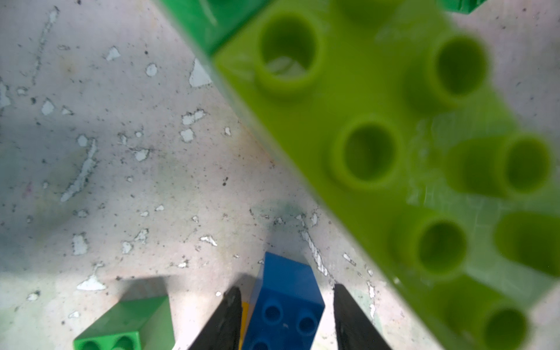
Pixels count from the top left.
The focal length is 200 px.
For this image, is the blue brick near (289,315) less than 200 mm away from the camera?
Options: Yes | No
Yes
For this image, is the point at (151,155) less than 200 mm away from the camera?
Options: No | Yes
Yes
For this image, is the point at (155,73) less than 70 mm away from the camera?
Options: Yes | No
No
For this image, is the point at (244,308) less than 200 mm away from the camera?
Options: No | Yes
Yes
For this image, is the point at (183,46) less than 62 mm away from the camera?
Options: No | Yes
No
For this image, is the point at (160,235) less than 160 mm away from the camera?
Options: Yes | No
Yes
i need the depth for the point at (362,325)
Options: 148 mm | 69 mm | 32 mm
69 mm
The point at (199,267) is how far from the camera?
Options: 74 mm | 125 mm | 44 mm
125 mm
